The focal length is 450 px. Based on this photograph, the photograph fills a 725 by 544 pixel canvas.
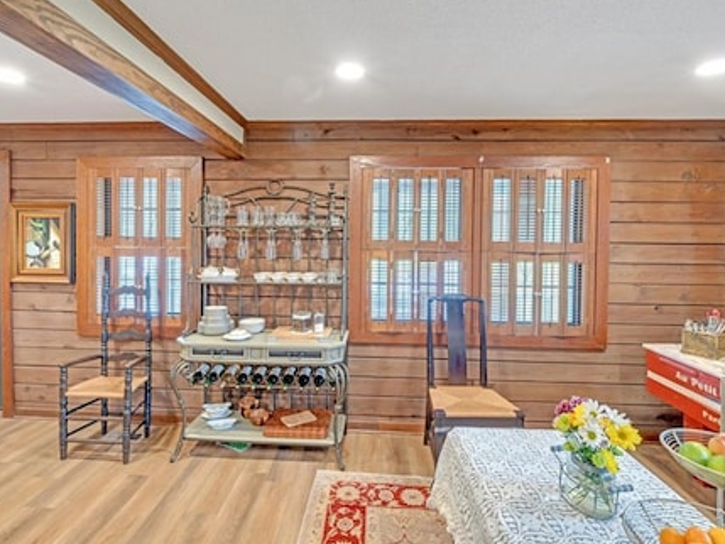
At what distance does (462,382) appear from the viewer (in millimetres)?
3244

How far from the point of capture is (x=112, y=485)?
2.75 meters

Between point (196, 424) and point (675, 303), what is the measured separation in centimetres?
355

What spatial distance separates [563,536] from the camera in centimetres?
146

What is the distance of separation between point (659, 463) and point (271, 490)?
2617mm

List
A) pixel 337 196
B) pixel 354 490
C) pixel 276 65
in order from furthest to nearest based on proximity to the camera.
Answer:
1. pixel 337 196
2. pixel 354 490
3. pixel 276 65

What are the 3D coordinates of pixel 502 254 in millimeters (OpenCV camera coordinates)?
(1029, -143, 3342)

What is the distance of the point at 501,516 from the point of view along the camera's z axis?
62.4 inches

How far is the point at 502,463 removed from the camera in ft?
6.35

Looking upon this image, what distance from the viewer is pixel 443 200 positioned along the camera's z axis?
3.32 meters

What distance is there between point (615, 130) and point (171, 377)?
11.9ft

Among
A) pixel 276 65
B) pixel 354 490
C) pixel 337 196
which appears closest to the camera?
pixel 276 65

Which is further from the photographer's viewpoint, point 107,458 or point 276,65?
point 107,458

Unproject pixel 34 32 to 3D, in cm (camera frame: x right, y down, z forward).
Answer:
(-99, -72, 129)

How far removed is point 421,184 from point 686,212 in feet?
6.32

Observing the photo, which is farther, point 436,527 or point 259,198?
point 259,198

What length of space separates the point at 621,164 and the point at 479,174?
1028 mm

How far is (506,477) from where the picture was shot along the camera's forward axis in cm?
182

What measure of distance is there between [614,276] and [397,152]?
1832 millimetres

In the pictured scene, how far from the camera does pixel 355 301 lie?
341cm

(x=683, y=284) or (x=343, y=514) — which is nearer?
(x=343, y=514)

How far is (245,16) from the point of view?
1.69 m

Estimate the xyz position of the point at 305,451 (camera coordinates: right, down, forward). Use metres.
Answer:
(-0.40, 1.23, 3.21)
